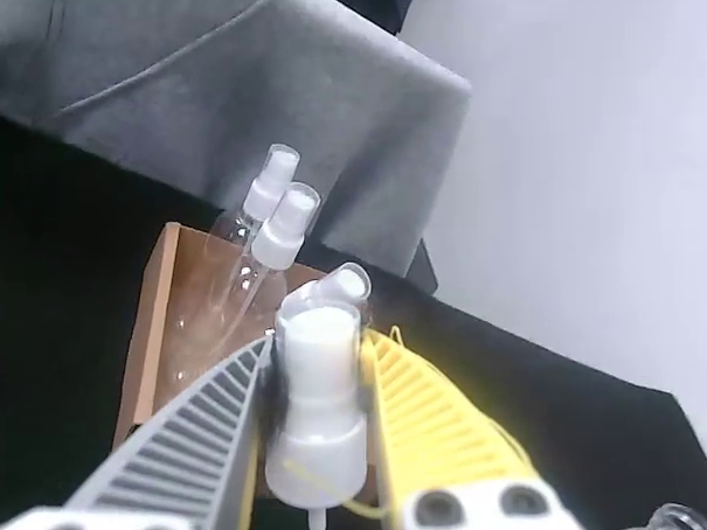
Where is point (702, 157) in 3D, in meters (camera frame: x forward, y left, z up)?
(0.734, -0.479, 0.148)

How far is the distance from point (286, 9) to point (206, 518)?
12.23 inches

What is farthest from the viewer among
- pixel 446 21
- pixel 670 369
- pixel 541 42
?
pixel 446 21

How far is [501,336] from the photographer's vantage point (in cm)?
64.1

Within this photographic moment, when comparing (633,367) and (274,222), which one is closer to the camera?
(274,222)

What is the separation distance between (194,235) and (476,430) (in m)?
0.295

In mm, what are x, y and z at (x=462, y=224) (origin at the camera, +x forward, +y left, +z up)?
(1091, -223, 83)

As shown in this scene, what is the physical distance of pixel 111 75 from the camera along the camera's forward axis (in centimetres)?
35.5

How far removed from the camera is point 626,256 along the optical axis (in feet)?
2.607

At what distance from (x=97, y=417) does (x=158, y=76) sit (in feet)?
0.721

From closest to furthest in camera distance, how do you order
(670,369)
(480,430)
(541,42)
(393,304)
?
(480,430) < (393,304) < (670,369) < (541,42)

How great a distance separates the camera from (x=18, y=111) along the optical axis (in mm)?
389

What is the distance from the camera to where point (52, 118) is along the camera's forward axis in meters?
0.387

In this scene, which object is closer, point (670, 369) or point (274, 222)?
point (274, 222)

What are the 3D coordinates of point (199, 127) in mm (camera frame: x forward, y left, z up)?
(393, 115, 102)

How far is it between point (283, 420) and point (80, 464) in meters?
0.198

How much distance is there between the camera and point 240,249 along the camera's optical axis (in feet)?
1.049

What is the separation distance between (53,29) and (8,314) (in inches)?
6.99

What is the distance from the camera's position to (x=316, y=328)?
0.123m

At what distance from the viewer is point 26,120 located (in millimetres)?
395

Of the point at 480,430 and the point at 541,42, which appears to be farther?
the point at 541,42

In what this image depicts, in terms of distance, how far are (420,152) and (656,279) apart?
50.4 cm

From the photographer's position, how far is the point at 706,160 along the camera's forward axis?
2.390 feet
